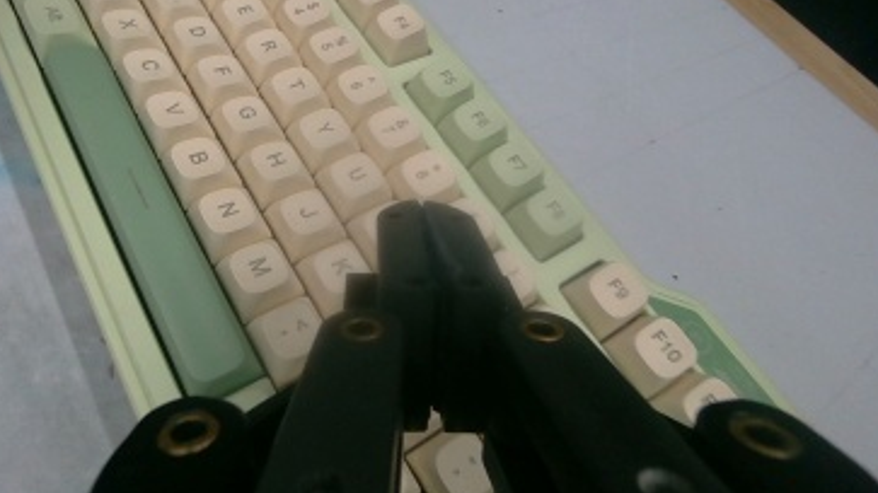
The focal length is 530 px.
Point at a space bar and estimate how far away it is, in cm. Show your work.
Pixel: (197, 322)
Endpoints: (115, 230), (176, 200)
Span in the image = √((176 - 115)² + (230 - 200)²) = 68 px
Actual span ≈ 1.7 cm
Distance from the camera = focal length × actual span / span in the image = 530 × 1.7 / 68 = 13.2 cm
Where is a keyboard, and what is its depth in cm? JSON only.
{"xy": [250, 102], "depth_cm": 16.0}
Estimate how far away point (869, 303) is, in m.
0.223
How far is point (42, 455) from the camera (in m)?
0.128
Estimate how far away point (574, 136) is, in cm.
23.3
